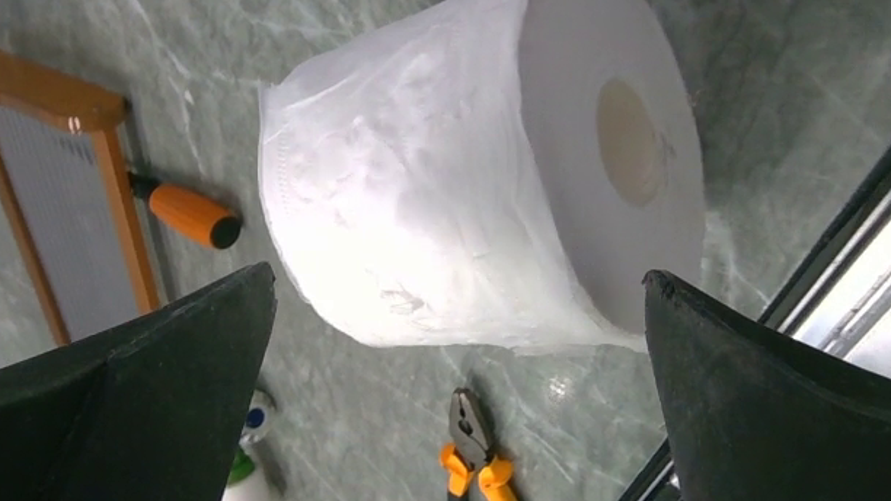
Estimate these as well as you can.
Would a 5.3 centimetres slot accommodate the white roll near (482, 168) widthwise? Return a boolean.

False

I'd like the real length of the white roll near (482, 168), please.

~13.2 centimetres

